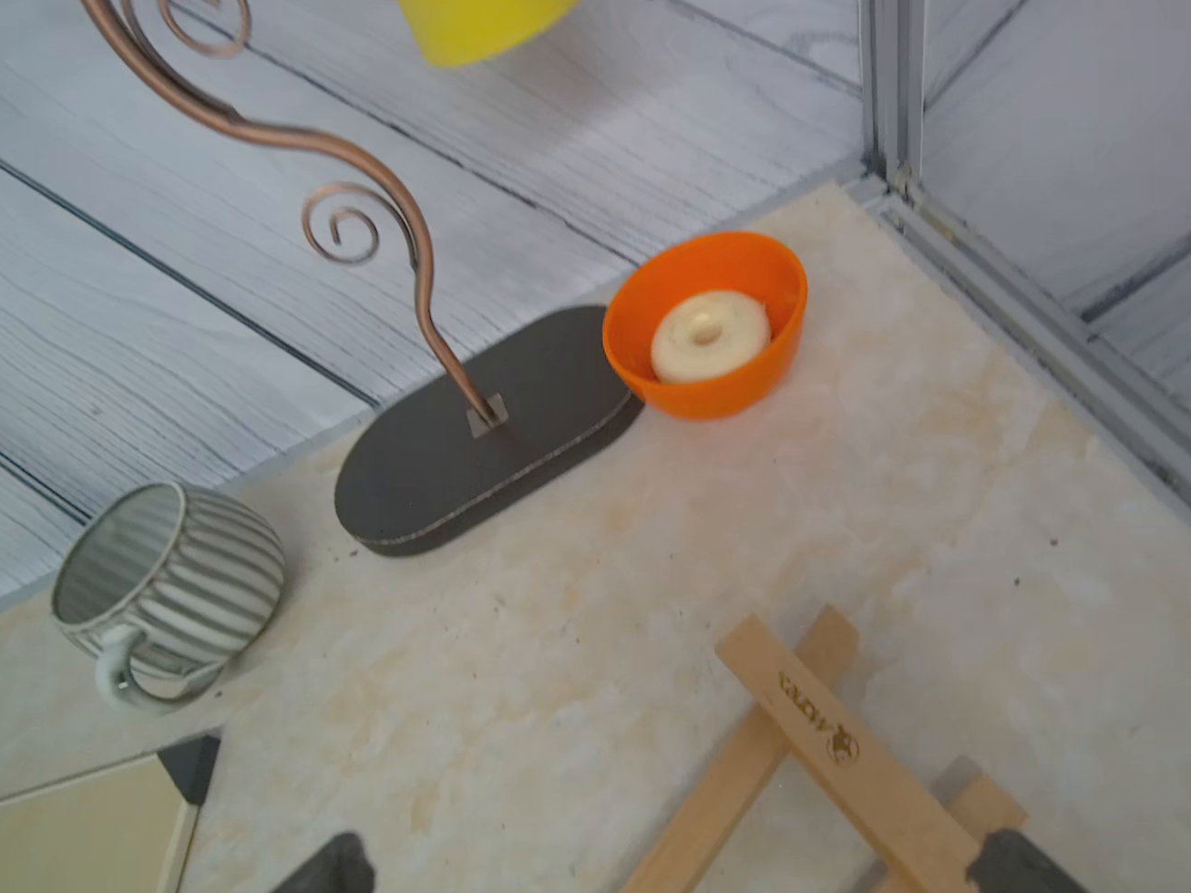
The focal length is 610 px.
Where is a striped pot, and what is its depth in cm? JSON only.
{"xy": [170, 576], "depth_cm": 30.9}
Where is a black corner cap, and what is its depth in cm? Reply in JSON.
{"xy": [189, 758], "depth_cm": 32.2}
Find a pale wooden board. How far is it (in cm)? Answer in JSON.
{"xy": [91, 366], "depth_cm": 40.1}
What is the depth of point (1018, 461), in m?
0.288
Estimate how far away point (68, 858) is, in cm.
31.9
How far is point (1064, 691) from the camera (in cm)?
23.4
